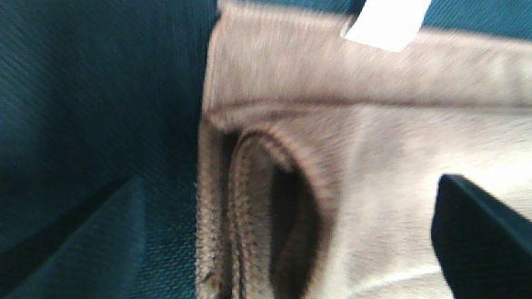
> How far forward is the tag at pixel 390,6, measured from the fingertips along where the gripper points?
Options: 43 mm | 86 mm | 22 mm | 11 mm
86 mm
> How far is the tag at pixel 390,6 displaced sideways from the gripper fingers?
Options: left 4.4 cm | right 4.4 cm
right 4.4 cm
